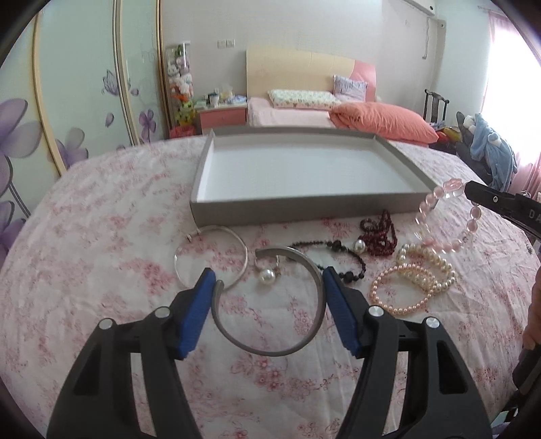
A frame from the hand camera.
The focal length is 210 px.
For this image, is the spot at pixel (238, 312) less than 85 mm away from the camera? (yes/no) No
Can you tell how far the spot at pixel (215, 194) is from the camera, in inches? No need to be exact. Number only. 10
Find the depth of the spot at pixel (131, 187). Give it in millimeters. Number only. 264
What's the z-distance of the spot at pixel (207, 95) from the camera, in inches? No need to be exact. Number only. 69
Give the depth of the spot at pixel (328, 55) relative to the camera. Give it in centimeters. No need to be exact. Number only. 162
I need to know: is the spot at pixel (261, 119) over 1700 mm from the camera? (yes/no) No
